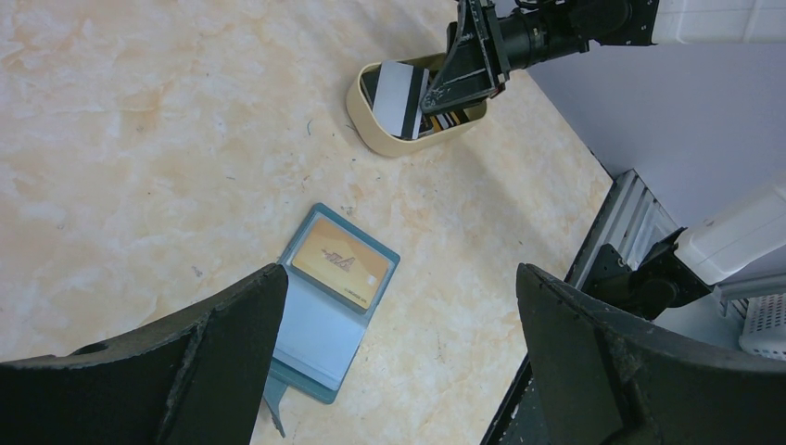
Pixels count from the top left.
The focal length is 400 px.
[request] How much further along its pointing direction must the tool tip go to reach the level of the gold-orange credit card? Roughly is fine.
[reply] Approximately 14 cm
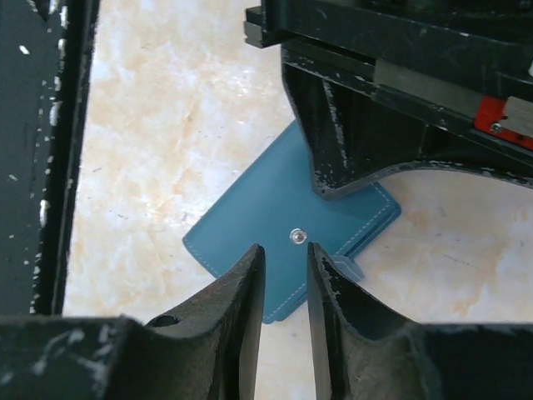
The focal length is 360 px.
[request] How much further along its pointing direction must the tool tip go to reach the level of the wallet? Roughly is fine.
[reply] Approximately 5 cm
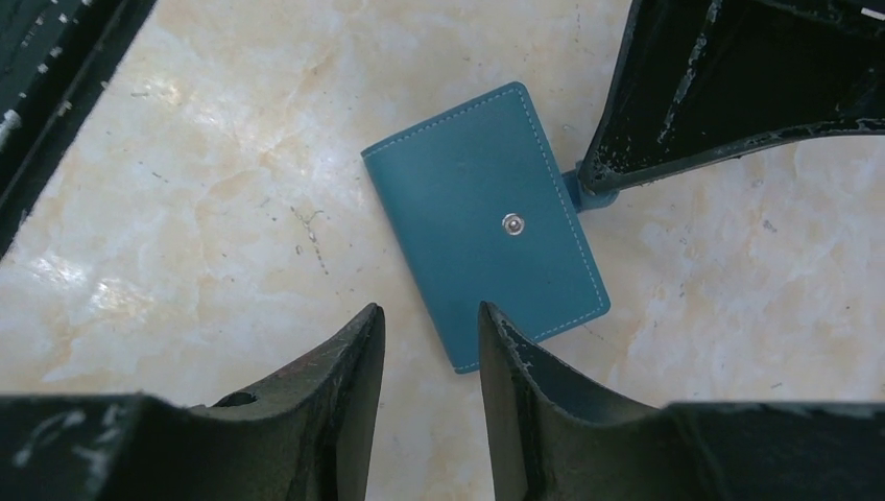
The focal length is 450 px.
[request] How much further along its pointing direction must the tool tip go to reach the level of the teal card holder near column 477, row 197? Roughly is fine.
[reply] Approximately 6 cm
